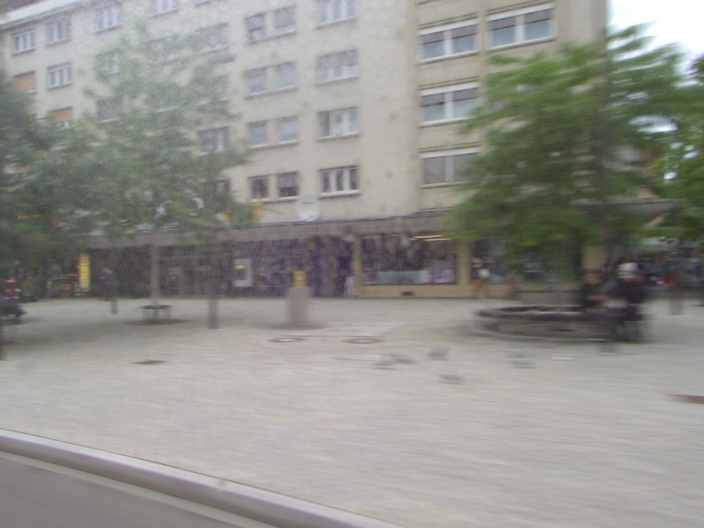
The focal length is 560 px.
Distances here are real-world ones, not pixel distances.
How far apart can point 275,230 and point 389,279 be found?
6108 mm

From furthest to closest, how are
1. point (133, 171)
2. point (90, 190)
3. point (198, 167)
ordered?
point (198, 167), point (133, 171), point (90, 190)

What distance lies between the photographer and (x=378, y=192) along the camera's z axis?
27420mm

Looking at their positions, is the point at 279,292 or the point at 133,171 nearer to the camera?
the point at 133,171

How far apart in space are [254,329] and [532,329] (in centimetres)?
711

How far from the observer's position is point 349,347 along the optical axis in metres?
11.1

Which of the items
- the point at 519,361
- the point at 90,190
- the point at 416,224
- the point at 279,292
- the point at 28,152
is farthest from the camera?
the point at 279,292

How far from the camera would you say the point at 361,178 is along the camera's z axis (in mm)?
27715

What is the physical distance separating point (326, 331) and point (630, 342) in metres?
6.66

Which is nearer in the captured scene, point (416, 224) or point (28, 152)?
point (28, 152)

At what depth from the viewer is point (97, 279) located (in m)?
34.5

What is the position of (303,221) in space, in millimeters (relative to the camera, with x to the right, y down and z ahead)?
(-2487, -2060, 27998)

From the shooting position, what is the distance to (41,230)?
1162cm

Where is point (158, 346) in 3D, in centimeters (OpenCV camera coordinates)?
(-433, 177, 1207)

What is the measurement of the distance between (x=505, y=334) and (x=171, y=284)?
24.0 metres

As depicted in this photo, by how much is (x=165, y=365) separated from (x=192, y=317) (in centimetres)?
908

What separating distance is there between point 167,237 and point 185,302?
15.4 ft

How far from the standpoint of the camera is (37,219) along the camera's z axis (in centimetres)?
1203

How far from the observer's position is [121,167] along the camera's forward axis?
15.1 meters

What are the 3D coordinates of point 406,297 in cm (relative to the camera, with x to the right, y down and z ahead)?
(259, 156, 2693)

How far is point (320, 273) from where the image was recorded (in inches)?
1139

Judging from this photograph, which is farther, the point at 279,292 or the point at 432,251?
the point at 432,251

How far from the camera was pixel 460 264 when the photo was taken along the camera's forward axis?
26078 mm
